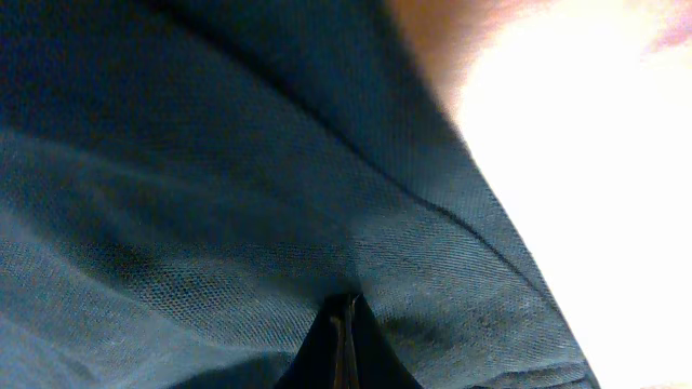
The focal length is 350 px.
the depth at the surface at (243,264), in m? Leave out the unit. 0.089
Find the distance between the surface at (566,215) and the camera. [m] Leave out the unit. 0.072
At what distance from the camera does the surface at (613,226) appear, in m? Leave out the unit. 0.072
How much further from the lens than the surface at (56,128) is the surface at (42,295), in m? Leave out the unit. 0.030
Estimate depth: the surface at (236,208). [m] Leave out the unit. 0.080
